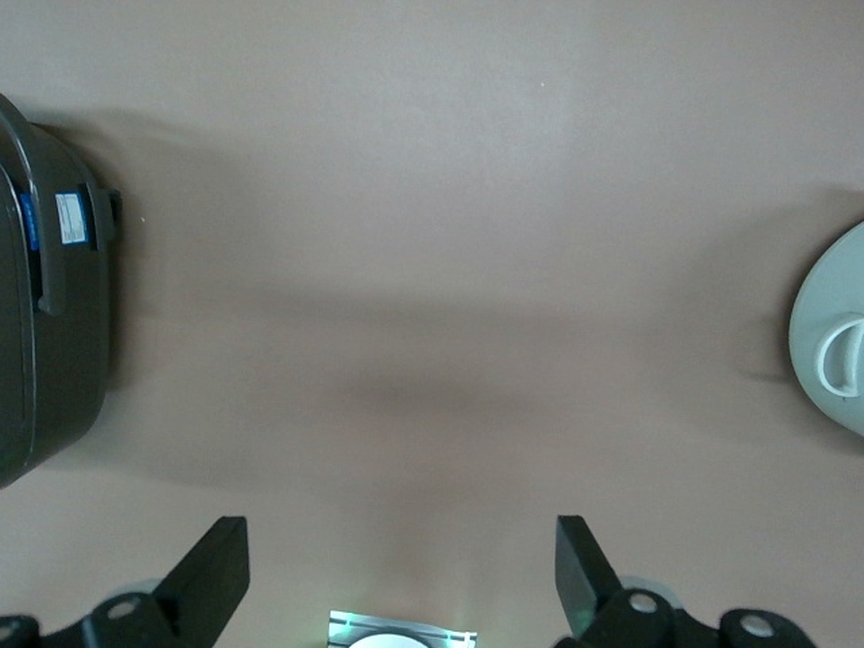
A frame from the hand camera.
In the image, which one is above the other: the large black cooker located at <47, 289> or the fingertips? the large black cooker located at <47, 289>
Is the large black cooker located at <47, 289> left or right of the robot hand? left
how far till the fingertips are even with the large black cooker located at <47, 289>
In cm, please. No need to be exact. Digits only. 28
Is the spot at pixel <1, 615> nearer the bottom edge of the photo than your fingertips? yes
